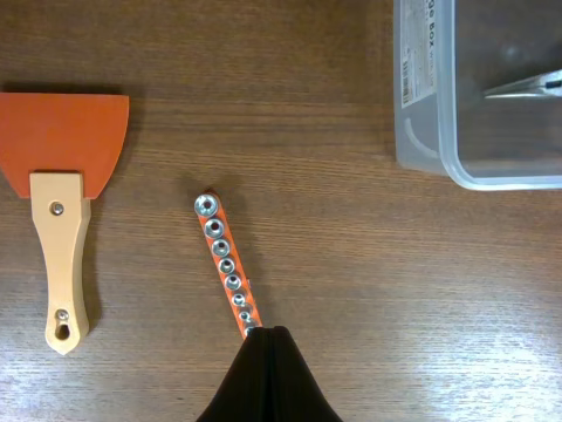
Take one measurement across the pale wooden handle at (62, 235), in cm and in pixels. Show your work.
Real span ≈ 12.3 cm
Edge pixels: (58, 174), (72, 348)
Apparent span = √((72 − 58)² + (348 − 174)²) = 175 px
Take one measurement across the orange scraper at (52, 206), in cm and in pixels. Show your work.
Real span ≈ 17.5 cm
Edge pixels: (50, 345), (54, 94)
Apparent span = √((54 − 50)² + (345 − 94)²) = 251 px
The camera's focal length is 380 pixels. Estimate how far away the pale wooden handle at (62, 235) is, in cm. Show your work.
Depth = focal length × real span / apparent span = 380 × 12.3 / 175 = 26.7 cm
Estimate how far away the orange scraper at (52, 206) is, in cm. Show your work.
Depth = focal length × real span / apparent span = 380 × 17.5 / 251 = 26.5 cm
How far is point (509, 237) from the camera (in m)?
0.290
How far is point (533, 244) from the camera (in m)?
0.292
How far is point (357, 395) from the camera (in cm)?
29.9
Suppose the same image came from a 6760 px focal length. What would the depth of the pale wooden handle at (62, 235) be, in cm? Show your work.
Depth = focal length × real span / apparent span = 6760 × 12.3 / 175 = 475.1 cm
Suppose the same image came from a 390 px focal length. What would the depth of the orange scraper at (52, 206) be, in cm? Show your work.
Depth = focal length × real span / apparent span = 390 × 17.5 / 251 = 27.2 cm
